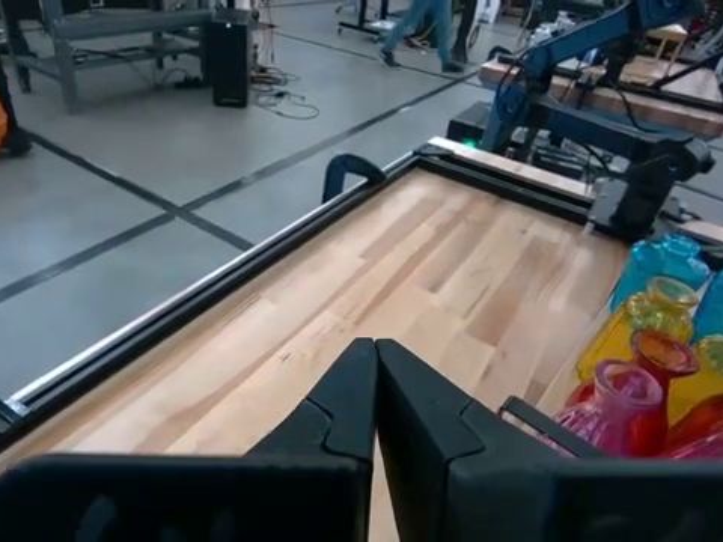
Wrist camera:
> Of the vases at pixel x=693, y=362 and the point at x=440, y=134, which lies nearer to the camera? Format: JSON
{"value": "vases at pixel x=693, y=362"}
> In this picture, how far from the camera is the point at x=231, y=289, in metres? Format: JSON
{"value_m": 0.55}
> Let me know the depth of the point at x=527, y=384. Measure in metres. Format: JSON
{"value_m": 0.50}
